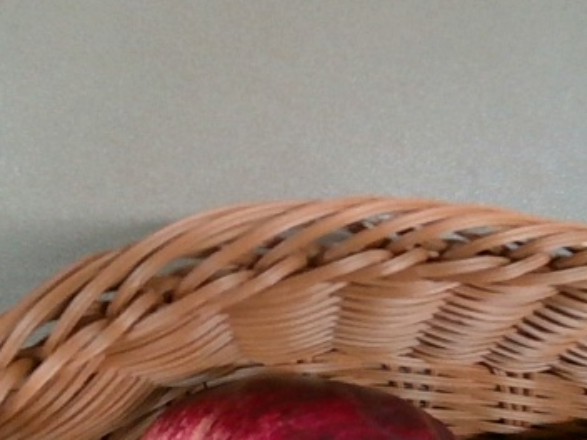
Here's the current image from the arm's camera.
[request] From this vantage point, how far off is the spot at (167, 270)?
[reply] 123 mm
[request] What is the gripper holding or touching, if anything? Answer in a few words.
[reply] Can't tell, no gripper in view
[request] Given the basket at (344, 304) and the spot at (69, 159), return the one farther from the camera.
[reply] the spot at (69, 159)
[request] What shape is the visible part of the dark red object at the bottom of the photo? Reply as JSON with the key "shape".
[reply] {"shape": "rounded"}
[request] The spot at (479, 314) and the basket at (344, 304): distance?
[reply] 36 mm
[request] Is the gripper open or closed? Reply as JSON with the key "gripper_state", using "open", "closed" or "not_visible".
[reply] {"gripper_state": "not_visible"}
